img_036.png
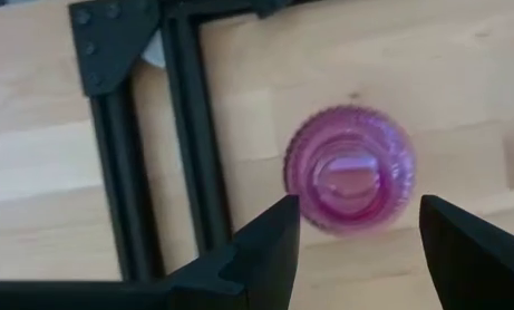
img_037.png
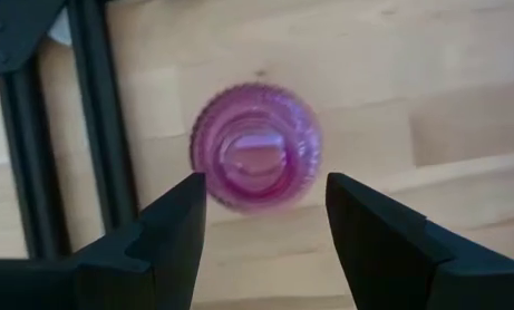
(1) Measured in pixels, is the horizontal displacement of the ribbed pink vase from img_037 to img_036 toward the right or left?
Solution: right
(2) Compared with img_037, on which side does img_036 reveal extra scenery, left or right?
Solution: left
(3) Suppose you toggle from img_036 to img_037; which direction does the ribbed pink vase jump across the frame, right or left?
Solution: left
